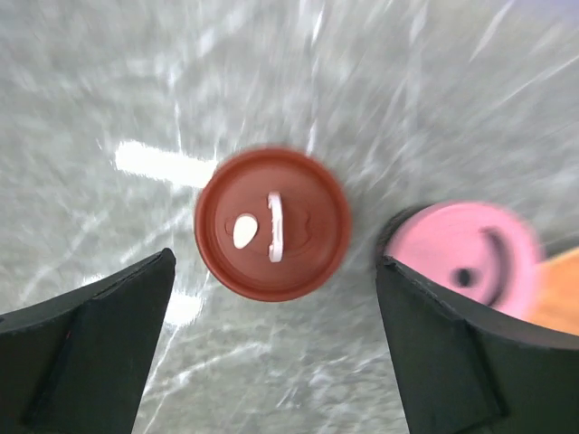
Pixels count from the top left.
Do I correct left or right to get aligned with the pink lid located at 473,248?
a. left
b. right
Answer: b
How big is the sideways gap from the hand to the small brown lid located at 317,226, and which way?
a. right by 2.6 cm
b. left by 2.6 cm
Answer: a
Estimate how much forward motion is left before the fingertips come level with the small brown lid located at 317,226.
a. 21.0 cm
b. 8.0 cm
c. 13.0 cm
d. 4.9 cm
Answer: b
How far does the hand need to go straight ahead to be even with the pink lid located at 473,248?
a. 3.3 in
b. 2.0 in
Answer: a
